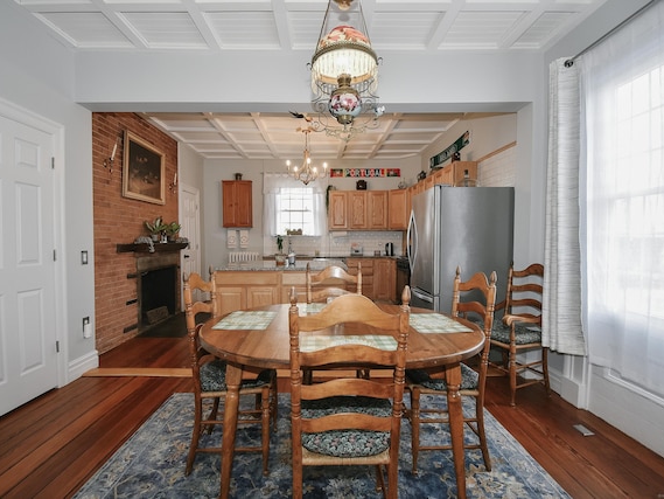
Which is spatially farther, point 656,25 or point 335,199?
point 335,199

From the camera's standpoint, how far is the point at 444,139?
17.7 ft

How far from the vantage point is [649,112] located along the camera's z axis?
1862mm

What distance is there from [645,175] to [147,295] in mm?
5280

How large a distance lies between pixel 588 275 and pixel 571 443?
1.08m

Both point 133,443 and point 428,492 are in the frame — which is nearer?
point 428,492

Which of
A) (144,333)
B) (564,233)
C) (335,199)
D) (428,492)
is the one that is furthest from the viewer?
(335,199)

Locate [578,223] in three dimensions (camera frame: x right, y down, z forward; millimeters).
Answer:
(1763, -185, 2348)

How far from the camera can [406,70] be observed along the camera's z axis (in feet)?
9.61

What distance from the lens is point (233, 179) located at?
22.5 ft

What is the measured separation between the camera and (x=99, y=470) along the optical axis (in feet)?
5.68

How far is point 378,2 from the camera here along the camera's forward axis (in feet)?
7.54

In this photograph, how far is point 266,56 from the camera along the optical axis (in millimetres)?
2888

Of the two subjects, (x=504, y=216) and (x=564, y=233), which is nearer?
(x=564, y=233)

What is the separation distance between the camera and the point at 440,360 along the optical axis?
1364 millimetres

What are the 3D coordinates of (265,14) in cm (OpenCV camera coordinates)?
(-50, -177, 242)

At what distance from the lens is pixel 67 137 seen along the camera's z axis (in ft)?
9.24

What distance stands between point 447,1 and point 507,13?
532 mm

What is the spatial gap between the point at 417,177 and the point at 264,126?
3447mm

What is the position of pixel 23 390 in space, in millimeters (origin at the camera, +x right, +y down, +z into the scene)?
(-2333, 1068, 2389)

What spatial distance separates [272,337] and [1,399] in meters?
2.18

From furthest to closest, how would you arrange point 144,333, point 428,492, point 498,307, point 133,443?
point 144,333
point 498,307
point 133,443
point 428,492

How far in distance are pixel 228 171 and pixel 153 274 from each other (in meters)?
2.95
